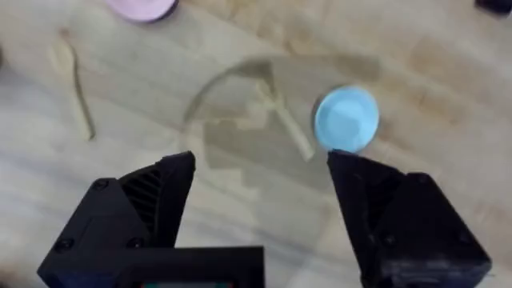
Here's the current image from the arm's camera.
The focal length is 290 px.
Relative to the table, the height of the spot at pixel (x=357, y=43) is 0 mm.
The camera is 357 mm above the table.
